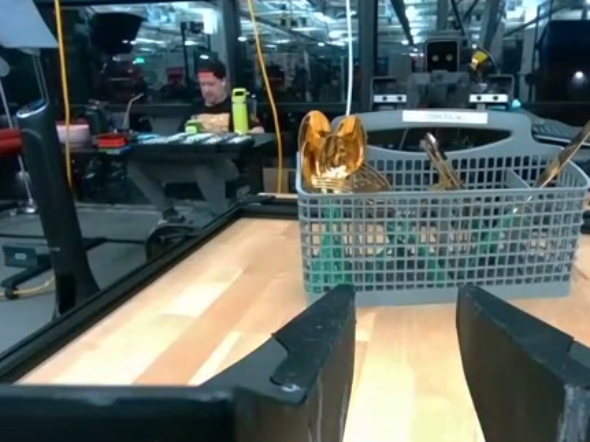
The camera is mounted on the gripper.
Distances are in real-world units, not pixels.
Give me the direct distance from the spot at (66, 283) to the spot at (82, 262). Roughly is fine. Around 14 centimetres.
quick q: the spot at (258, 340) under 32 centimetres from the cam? No.
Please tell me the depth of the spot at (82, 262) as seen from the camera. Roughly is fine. Around 245 centimetres.
